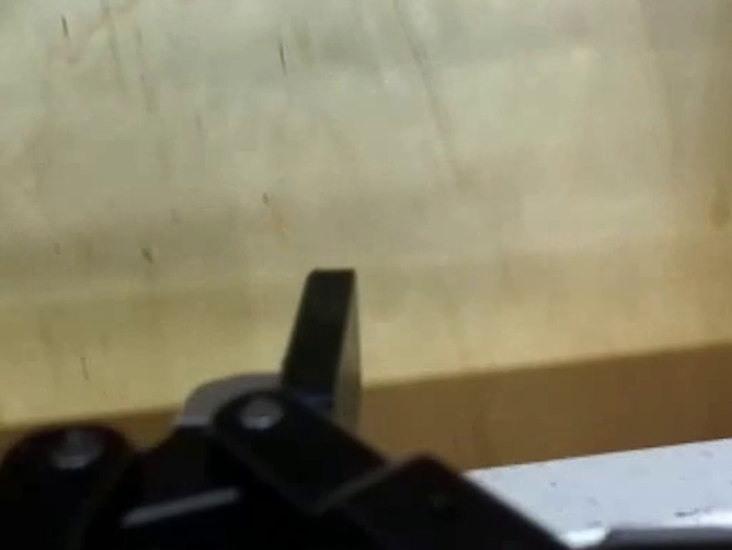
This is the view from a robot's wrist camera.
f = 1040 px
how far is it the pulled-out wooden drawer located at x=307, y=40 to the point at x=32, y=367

My estimate is 6.3 in.

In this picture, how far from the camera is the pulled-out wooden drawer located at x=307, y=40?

The pulled-out wooden drawer located at x=307, y=40 sits about 14.5 in away.

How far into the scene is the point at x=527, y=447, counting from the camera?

16.7 in from the camera.

